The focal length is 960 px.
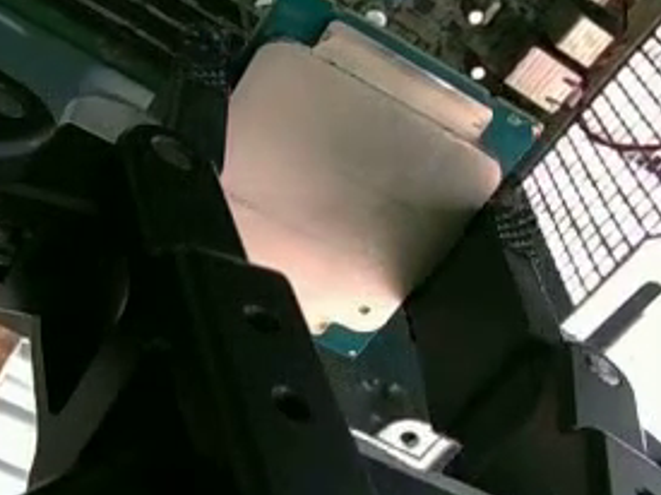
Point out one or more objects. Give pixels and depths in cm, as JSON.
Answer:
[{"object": "cpu", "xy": [349, 171], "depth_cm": 14.4}]

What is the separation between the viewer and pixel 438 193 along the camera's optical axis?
0.483ft

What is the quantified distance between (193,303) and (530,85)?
272 millimetres

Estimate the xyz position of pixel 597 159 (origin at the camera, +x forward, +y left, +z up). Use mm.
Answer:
(311, -85, 28)

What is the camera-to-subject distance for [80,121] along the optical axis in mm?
117

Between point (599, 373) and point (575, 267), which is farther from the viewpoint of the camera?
point (575, 267)

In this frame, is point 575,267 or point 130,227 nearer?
point 130,227

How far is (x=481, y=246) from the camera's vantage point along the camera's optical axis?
145mm

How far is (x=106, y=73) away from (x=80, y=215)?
26.8cm

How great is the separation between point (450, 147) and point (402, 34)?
0.729 ft

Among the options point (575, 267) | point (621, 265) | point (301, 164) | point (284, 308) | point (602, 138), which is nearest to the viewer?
point (284, 308)

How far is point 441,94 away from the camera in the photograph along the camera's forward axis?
139 millimetres

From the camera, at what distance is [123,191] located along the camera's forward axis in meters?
0.102

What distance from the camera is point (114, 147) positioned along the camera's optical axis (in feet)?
0.360

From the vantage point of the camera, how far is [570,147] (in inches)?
12.99

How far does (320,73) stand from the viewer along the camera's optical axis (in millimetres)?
134

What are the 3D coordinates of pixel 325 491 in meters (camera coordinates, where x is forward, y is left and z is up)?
(0.072, 0.000, -0.018)

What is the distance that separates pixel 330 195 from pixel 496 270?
27 millimetres
